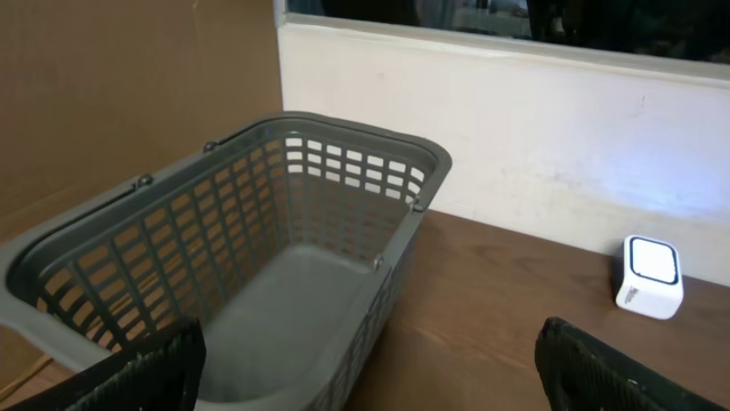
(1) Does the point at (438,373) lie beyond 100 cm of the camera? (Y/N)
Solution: N.
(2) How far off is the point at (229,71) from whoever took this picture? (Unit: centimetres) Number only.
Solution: 69.4
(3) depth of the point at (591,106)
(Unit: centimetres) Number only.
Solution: 64.4
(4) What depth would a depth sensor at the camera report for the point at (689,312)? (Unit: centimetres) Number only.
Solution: 64.2
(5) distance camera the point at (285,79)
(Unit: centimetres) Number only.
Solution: 86.4
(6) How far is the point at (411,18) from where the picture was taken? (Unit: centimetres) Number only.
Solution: 72.5
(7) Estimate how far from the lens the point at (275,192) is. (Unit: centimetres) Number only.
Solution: 61.2
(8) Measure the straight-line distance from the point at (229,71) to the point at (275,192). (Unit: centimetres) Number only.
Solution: 26.7
